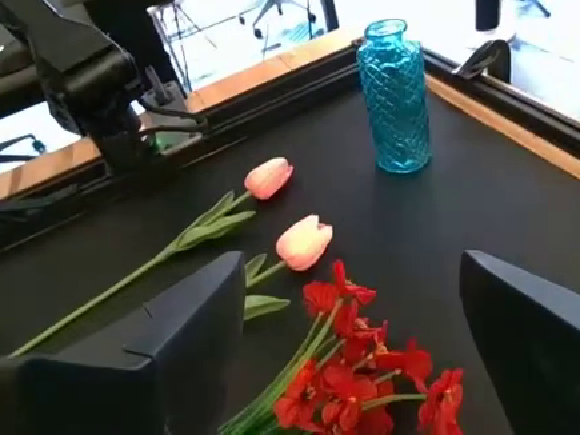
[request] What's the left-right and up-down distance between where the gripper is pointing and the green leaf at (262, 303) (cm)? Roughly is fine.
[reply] 5 cm left and 13 cm down, then it's aligned.
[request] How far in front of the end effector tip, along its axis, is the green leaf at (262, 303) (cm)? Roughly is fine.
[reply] It's 17 cm.
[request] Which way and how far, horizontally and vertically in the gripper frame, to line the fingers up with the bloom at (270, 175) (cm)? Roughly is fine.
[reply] To line the gripper up with the bloom at (270, 175) in its own frame, it should move 6 cm left and 7 cm down.
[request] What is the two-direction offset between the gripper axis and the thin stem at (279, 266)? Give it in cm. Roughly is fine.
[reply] To center the thin stem at (279, 266) on the tool axis, the gripper moves 5 cm left and 12 cm down.
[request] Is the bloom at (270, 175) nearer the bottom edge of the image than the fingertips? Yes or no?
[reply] No.
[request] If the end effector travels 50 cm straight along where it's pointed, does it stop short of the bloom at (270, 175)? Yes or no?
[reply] no
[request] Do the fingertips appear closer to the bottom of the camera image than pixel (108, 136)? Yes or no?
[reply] Yes.
